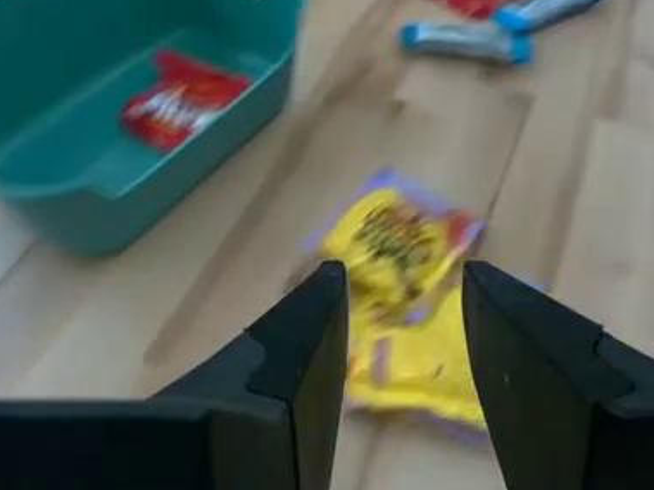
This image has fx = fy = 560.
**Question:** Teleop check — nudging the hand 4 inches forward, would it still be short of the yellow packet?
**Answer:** Yep.

